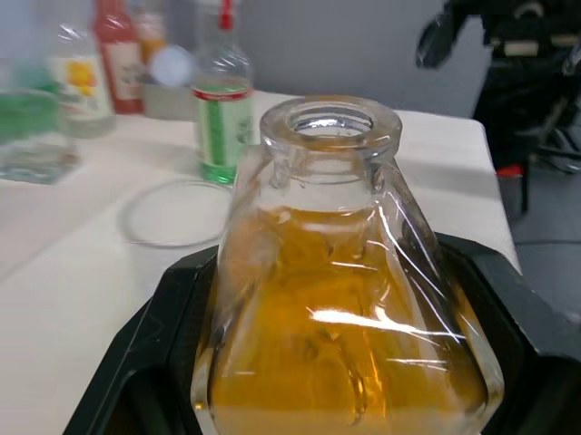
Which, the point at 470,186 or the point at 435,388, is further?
the point at 470,186

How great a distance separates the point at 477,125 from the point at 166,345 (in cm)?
65.1

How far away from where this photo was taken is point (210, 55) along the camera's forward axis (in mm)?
339

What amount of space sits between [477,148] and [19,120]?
0.57 meters

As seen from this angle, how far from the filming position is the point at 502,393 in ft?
0.20

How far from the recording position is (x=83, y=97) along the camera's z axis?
0.46 meters

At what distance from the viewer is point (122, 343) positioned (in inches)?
2.42

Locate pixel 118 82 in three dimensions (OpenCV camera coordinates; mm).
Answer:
(-259, -205, 535)

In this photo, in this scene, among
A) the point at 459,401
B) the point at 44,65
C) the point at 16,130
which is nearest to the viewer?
the point at 459,401

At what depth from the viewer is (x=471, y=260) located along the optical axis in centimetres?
7.3

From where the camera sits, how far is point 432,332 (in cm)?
6.7

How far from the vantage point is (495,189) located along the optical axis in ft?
1.36

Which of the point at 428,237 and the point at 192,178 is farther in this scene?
the point at 192,178

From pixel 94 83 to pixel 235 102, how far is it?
0.766 feet

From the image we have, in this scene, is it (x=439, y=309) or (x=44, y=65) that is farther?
(x=44, y=65)

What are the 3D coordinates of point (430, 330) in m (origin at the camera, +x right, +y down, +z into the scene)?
(0.026, 0.021, 0.067)

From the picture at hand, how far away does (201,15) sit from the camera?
0.33 metres

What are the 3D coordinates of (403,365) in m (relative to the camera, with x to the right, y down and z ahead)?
(0.020, 0.027, 0.064)

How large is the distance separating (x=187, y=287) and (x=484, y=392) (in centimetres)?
5.7

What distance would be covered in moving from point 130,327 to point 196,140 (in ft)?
1.52

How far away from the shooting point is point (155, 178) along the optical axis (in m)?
0.41

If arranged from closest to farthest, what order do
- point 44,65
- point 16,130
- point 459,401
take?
1. point 459,401
2. point 16,130
3. point 44,65

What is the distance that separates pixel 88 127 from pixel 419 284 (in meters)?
0.52
